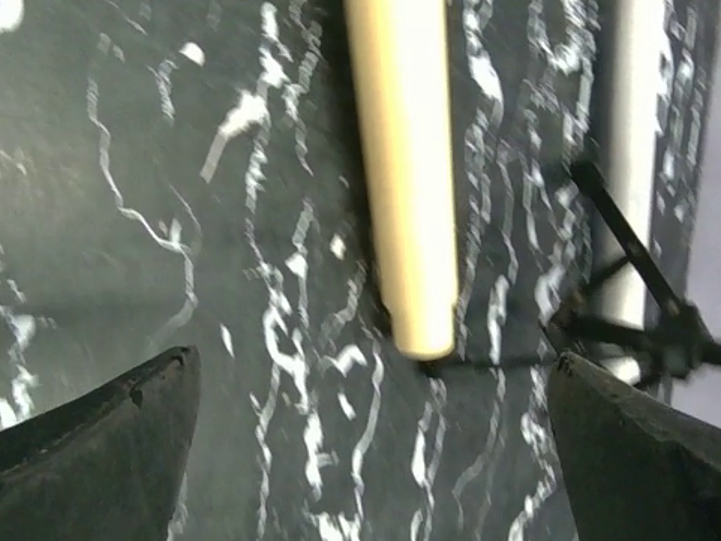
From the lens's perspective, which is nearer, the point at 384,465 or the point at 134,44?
the point at 134,44

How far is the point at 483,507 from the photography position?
361mm

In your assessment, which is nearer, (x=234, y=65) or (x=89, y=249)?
(x=89, y=249)

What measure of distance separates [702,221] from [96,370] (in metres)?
0.537

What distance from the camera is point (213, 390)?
228 millimetres

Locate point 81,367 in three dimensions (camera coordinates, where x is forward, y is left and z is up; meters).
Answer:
(0.195, 0.083, -0.029)

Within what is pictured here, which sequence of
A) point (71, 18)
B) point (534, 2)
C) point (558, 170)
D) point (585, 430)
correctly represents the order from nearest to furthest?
point (585, 430), point (71, 18), point (534, 2), point (558, 170)

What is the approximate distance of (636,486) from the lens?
0.317ft

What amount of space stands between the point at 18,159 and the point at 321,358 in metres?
0.132

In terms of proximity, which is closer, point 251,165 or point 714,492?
point 714,492

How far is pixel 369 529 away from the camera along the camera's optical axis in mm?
296

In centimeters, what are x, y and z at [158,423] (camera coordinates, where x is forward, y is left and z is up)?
(12.3, 3.8, -2.9)

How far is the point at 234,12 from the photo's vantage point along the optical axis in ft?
0.712

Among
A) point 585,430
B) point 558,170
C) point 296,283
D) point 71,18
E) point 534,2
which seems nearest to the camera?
point 585,430

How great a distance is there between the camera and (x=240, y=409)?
0.237m

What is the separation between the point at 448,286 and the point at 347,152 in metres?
0.070

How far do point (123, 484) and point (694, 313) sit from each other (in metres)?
0.285

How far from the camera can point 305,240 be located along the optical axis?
249 mm

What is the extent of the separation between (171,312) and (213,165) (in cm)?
5.1

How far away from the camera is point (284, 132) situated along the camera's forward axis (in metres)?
0.236

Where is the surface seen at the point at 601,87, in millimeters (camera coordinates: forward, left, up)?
(397, -149, 113)

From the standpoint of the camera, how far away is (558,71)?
36.2cm

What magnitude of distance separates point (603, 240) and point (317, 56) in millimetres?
250
